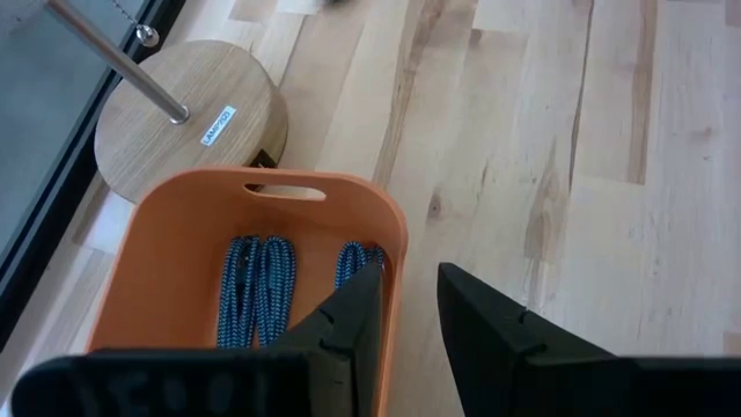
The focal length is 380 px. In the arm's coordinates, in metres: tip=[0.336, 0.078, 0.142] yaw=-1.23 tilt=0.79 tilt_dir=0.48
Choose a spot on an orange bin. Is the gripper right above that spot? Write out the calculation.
Orange bin: pixel (249, 191)
Going straight down, the gripper lands at: (422, 332)
Gap right in the image ≈ -0.094 m
Gap up in the image ≈ 0.074 m
Image right, in the arm's axes = (cos(yaw), sin(yaw)) = (cos(-1.23), sin(-1.23)) = (0.334, -0.942)
Image up, in the arm's axes = (-sin(yaw), cos(yaw)) = (0.942, 0.334)
Move = gap right * image right + gap up * image up = -0.094 * (0.334, -0.942) + 0.074 * (0.942, 0.334) = (0.038, 0.113) m
Goal = tip + move = (0.336, 0.078) + (0.038, 0.113) = (0.374, 0.191) m
Distance to move = sqrt(0.038^2 + 0.113^2) = 0.119 m
Lined up (within 0.02 m)? 0.119 >= 0.02, so no
